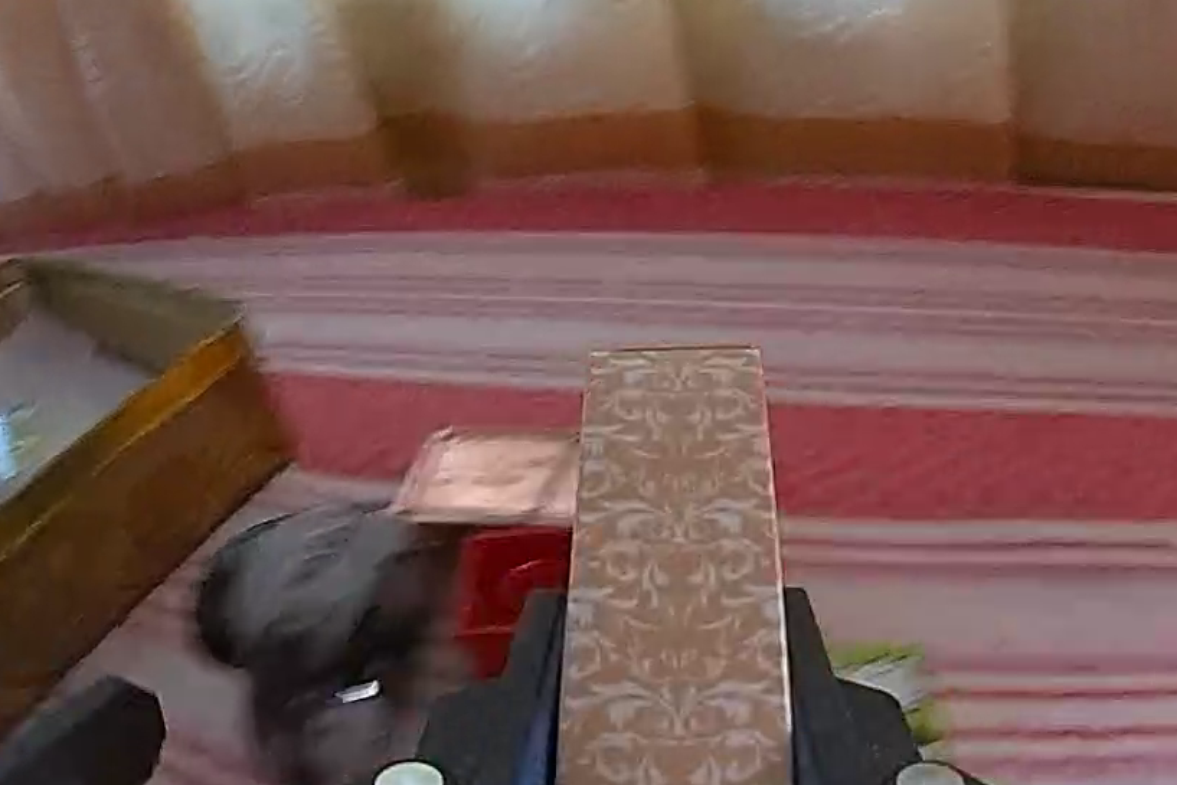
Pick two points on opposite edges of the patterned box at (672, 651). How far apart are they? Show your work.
True size: about 2.5 cm
Edges: (564, 651), (787, 651)
Size in the image = 787 - 564 = 223 px
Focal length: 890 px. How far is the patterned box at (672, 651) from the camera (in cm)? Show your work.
Depth = focal length * true size / size in the image = 890 * 2.5 / 223 = 10.0 cm
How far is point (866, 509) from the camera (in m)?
0.232
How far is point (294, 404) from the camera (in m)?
0.299
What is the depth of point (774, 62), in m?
0.386
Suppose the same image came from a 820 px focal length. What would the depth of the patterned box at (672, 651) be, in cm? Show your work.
Depth = focal length * true size / size in the image = 820 * 2.5 / 223 = 9.2 cm
